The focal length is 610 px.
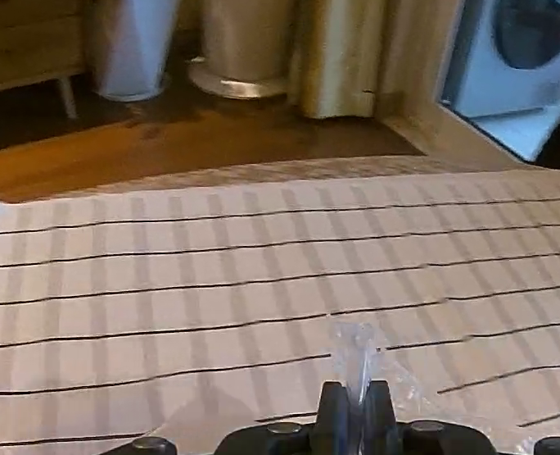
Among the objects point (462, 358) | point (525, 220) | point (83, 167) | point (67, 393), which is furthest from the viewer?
point (83, 167)

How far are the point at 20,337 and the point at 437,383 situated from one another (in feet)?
1.09

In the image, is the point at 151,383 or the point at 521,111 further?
the point at 521,111

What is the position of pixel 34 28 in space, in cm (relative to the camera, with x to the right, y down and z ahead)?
(-65.2, -51.8, 146.2)

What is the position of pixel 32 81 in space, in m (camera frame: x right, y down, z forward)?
(-0.682, -0.397, 1.551)

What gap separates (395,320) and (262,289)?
11.6 cm

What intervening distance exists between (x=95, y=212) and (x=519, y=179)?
49.7cm

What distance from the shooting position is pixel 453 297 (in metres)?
0.54

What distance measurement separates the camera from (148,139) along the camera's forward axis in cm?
164.6

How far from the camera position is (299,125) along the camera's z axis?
1.78 m

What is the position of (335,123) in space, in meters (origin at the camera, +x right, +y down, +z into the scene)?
(0.161, -0.310, 1.806)

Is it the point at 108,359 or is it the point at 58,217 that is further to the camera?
the point at 58,217

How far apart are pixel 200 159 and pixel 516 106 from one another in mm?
1178

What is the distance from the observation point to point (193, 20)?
191.7 centimetres

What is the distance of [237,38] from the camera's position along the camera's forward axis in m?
1.77

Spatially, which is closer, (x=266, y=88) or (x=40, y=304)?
(x=40, y=304)

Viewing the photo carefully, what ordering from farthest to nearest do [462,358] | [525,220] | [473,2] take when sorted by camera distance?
[473,2], [525,220], [462,358]

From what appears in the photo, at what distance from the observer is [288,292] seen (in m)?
0.53

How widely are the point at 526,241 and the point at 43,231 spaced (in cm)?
49.0

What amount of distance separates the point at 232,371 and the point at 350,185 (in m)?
0.29

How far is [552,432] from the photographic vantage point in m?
0.42

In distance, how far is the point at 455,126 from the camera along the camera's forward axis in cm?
167.6

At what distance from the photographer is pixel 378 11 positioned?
1636 millimetres
